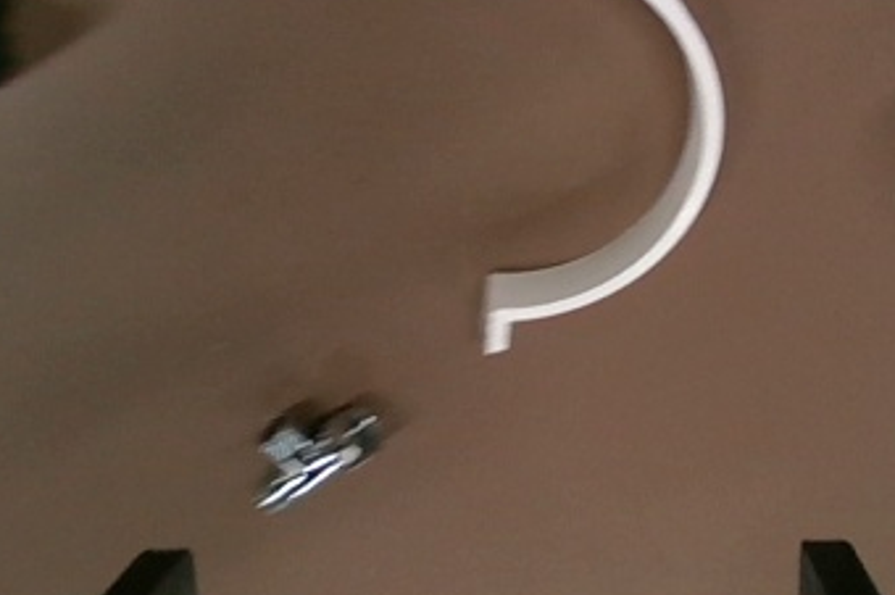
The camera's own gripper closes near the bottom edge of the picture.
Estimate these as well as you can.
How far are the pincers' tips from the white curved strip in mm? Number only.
261
